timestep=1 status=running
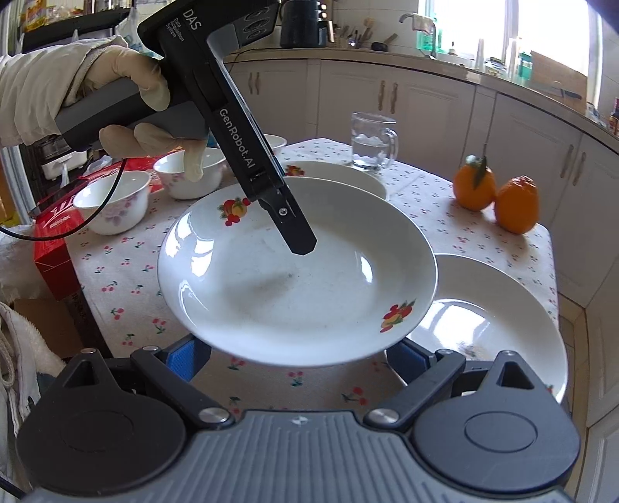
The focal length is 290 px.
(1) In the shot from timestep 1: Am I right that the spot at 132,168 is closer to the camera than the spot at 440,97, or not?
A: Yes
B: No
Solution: A
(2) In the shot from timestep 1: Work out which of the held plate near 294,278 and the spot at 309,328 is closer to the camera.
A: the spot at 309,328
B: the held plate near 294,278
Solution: A
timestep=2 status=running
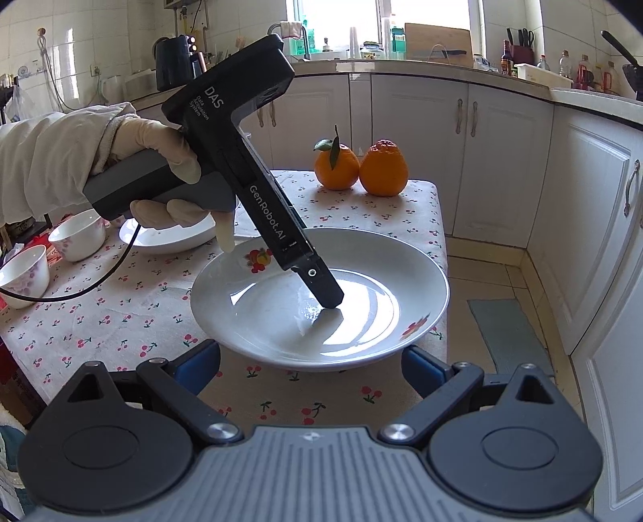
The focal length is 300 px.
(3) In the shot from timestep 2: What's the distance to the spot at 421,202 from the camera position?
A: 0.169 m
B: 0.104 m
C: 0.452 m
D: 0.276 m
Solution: C
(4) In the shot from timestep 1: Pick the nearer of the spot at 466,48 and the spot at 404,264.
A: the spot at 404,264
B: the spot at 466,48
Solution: A
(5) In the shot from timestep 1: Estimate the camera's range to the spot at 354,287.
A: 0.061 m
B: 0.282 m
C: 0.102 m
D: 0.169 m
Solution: D
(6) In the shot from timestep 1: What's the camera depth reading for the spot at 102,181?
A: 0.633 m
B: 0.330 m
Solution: B
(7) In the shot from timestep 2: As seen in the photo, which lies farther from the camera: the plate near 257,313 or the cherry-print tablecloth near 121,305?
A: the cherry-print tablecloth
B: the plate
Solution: A
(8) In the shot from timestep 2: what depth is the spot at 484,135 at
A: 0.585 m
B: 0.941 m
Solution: B
